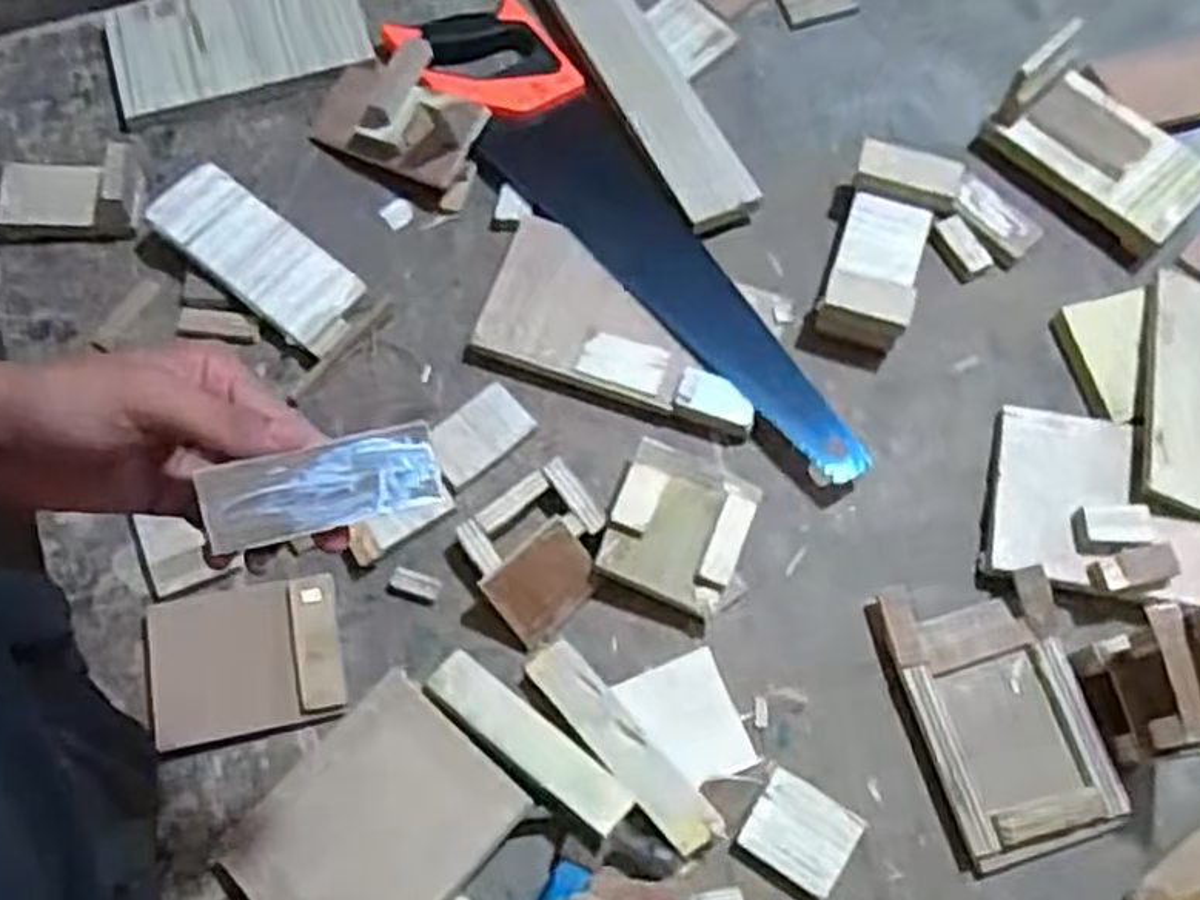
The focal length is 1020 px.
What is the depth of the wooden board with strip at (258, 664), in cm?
68.1
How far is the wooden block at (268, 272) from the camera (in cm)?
77.8
